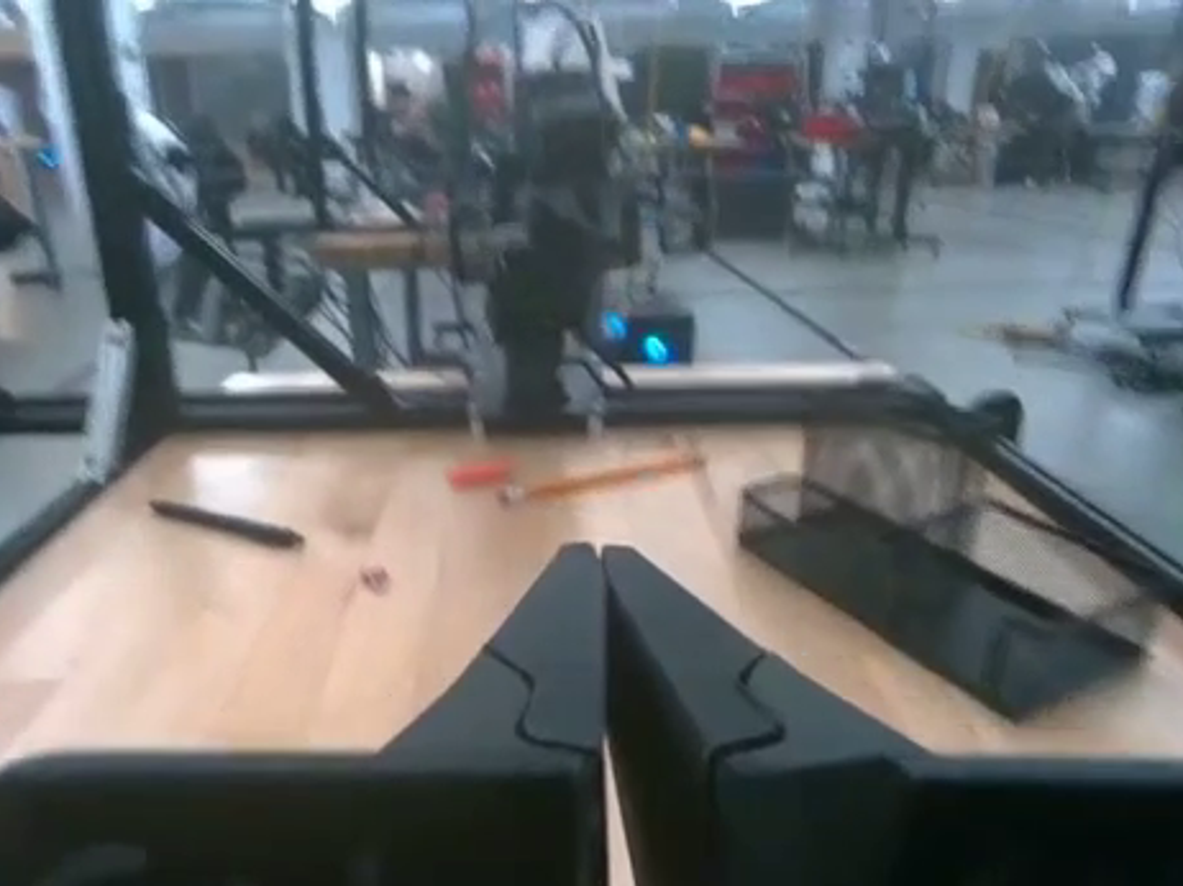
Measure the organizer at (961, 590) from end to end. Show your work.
Physical size ≈ 19.5 cm
Endpoints: (821, 481), (1117, 674)
Size in the image = √((1117 - 821)² + (674 - 481)²) = 353 px
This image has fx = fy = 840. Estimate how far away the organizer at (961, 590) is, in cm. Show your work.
Depth = focal length · physical size / size in the image = 840 · 19.5 / 353 = 46.4 cm
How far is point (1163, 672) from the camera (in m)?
0.423
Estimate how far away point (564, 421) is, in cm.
77.1
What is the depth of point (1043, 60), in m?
4.206
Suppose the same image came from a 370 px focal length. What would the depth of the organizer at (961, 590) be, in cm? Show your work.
Depth = focal length · physical size / size in the image = 370 · 19.5 / 353 = 20.4 cm
